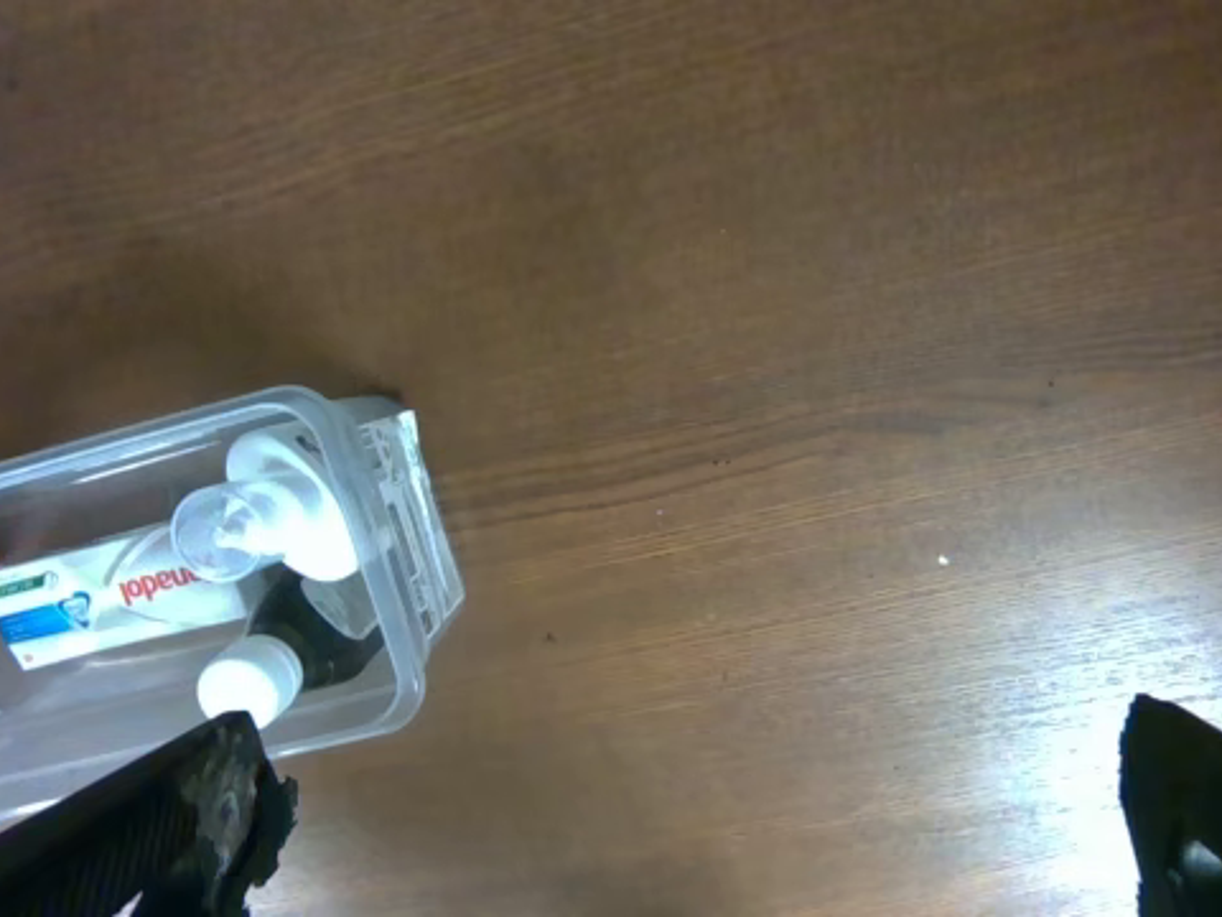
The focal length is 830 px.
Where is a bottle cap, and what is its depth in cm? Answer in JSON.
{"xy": [253, 673], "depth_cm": 28.8}
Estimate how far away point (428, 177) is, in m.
0.37
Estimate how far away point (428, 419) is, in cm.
38.7
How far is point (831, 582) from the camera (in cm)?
38.5
